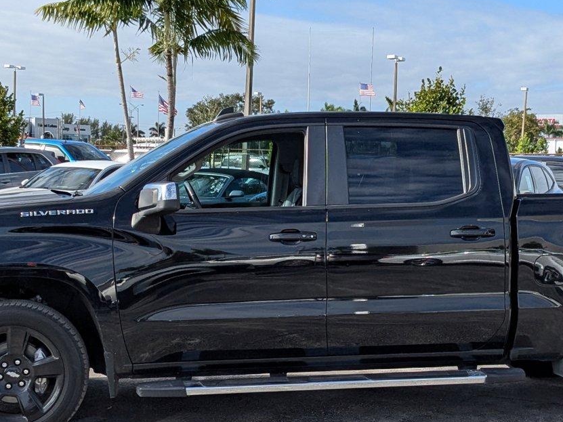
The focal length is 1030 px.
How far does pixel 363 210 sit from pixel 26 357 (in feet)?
6.81

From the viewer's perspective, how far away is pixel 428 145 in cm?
622

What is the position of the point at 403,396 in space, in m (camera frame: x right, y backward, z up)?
(0.84, -6.98, -1.27)

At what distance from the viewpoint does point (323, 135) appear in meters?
6.15

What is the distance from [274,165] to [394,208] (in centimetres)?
77

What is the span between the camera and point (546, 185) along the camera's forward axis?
1357 centimetres

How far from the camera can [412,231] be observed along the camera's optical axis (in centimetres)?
595

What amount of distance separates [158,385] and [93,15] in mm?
20470

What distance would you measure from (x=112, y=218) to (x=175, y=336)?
0.75m

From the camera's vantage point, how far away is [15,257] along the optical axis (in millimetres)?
5724

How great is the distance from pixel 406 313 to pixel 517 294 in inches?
27.5

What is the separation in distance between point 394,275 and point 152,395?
1529mm

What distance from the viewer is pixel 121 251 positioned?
5.80 m

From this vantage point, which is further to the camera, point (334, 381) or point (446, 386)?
point (446, 386)

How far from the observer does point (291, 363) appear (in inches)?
235

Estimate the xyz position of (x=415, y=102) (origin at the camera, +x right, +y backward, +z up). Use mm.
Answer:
(5710, -43563, 4608)

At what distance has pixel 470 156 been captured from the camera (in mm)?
6198

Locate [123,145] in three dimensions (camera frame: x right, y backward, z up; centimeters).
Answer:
(-1072, -7075, 442)

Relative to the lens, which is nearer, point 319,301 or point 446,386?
point 319,301

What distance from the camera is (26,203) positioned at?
587 cm
